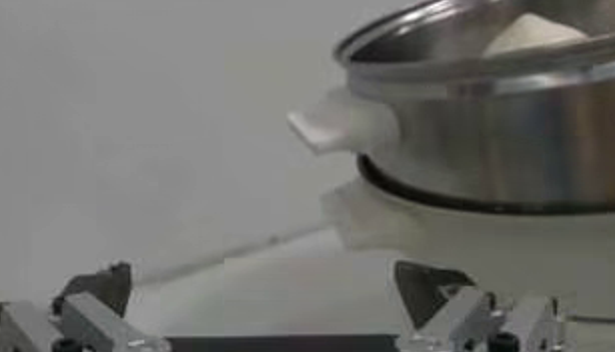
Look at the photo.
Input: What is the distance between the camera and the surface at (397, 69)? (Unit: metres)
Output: 0.315 m.
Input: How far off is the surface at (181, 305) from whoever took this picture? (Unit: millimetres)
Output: 625 mm.
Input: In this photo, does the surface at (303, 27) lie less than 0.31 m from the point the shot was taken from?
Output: No.
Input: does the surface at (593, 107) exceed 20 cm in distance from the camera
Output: Yes.
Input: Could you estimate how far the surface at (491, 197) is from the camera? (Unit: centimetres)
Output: 30.8 cm.
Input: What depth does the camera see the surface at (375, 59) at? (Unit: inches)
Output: 17.8 in.
